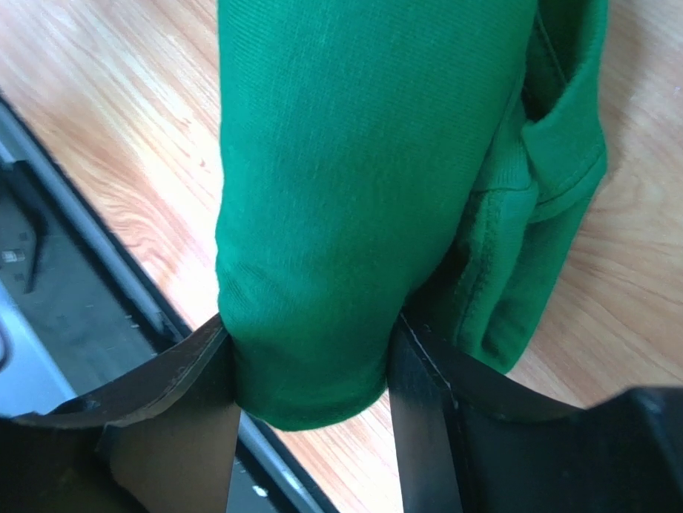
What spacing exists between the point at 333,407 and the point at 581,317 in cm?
7.0

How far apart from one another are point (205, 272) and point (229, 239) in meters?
0.118

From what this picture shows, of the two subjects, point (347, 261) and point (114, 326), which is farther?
point (114, 326)

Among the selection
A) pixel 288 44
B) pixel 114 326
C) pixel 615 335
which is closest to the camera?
pixel 288 44

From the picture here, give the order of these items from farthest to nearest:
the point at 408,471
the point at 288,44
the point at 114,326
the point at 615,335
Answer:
the point at 114,326 > the point at 615,335 > the point at 408,471 > the point at 288,44

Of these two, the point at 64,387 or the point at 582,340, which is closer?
the point at 582,340

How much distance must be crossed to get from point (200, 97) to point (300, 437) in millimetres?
150

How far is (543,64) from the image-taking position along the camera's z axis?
0.356 ft

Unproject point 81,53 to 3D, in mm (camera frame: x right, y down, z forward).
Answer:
(-127, -99, 224)

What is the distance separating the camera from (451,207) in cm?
10.1

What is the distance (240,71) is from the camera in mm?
87

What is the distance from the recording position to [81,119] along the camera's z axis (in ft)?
0.790

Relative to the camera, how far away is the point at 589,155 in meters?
0.111

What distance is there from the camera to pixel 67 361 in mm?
320

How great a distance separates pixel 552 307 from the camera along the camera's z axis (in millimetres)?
133

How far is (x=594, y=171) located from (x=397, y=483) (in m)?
0.135

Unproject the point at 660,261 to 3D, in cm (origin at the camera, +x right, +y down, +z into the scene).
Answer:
(7.5, 0.1, 11.6)

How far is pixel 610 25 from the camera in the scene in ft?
0.356

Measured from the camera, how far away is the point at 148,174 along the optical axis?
0.220 m

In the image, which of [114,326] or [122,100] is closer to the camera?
[122,100]

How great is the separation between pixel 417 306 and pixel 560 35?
2.80 inches

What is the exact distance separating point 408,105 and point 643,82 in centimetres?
6.0

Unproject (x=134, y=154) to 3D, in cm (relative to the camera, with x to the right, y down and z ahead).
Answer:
(-9.9, -4.9, 22.3)
